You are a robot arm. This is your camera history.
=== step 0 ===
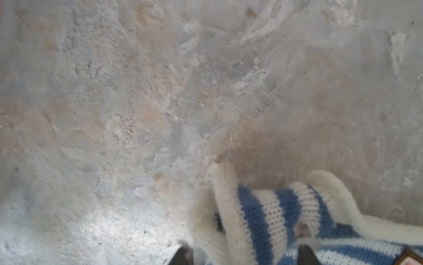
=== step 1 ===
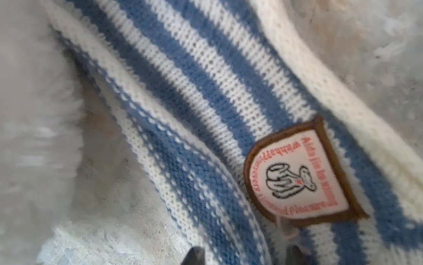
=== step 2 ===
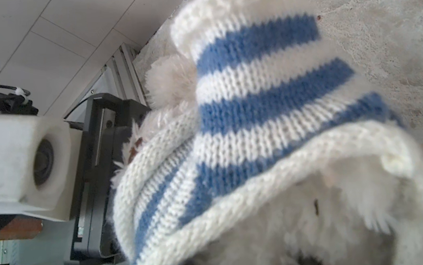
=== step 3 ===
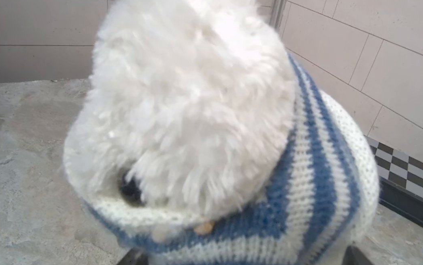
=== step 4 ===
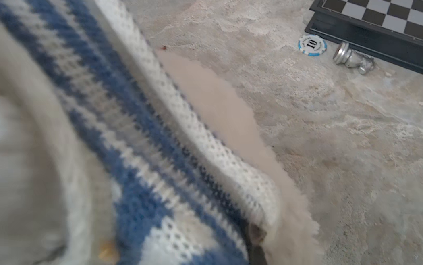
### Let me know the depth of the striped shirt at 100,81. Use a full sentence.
The z-distance from the camera to the striped shirt at 100,81 is 76 mm.

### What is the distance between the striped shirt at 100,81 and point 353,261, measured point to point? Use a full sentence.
The estimated distance from point 353,261 to the striped shirt at 100,81 is 265 mm.

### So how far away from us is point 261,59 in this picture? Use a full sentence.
The range from the camera to point 261,59 is 374 mm.

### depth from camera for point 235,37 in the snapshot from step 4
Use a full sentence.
Point 235,37 in the snapshot from step 4 is at a depth of 400 mm.

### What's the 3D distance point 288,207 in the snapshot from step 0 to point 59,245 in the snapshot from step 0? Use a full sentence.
As the crow flies, point 288,207 in the snapshot from step 0 to point 59,245 in the snapshot from step 0 is 125 mm.

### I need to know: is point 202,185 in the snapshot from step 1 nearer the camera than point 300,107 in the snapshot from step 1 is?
No.

